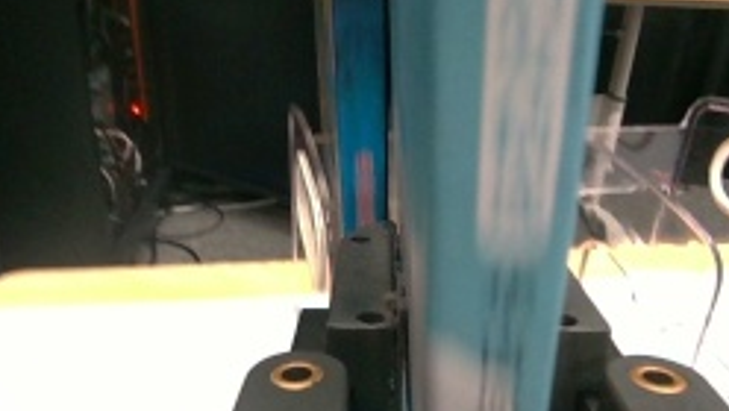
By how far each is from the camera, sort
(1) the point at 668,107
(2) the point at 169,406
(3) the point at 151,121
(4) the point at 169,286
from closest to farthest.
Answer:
(2) the point at 169,406, (4) the point at 169,286, (3) the point at 151,121, (1) the point at 668,107

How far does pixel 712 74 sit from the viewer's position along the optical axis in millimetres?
2234

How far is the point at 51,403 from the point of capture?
0.32m

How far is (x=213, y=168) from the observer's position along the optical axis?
1.94 metres

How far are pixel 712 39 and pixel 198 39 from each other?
1.70m

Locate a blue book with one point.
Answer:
(354, 51)

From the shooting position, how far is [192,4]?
176.1 centimetres

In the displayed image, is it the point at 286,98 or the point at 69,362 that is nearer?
the point at 69,362

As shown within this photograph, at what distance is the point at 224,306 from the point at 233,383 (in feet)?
0.24

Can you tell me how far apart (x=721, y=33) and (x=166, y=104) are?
185.6 centimetres

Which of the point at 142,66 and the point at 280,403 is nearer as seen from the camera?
the point at 280,403

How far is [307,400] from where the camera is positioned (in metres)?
0.07

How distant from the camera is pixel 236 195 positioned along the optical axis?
2.08 m

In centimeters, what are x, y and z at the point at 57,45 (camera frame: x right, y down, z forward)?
(-61.2, -31.8, 129.6)

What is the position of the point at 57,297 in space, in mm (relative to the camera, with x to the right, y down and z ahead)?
(-202, 61, 419)

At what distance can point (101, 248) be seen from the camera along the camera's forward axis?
1.48m

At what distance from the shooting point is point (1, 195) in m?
1.26

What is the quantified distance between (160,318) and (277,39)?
133.5cm
